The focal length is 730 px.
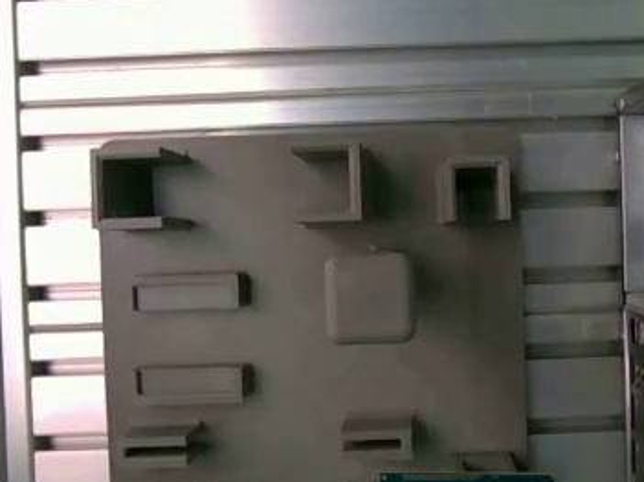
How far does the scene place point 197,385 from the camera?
1.247 ft

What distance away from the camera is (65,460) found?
408 mm

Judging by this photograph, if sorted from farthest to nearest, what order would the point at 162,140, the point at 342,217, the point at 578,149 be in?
the point at 162,140 > the point at 578,149 > the point at 342,217

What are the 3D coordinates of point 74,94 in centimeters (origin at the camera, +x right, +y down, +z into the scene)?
(-13.0, -7.8, 40.6)

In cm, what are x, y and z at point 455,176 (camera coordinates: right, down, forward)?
(6.3, -3.0, 33.6)

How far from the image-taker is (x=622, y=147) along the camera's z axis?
0.355 m

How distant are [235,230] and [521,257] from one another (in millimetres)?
149

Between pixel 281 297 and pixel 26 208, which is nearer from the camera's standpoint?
pixel 281 297

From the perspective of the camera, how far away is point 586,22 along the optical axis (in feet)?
1.201

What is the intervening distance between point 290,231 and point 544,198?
133 mm

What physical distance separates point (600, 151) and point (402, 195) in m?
0.107

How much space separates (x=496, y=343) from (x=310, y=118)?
0.153m

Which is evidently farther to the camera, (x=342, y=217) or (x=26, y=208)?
(x=26, y=208)

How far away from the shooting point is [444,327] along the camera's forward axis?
0.372 m

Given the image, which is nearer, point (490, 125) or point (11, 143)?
point (490, 125)

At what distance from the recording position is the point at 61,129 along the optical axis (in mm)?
407

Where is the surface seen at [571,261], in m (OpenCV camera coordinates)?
(0.131, 0.011, 0.368)

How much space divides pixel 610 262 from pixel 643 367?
62mm

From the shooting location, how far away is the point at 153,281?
0.382 metres

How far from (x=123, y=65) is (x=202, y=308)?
13.7 cm

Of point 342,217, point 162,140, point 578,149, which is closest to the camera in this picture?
point 342,217

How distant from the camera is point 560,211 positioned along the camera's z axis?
369mm

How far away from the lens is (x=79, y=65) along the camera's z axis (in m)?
0.407
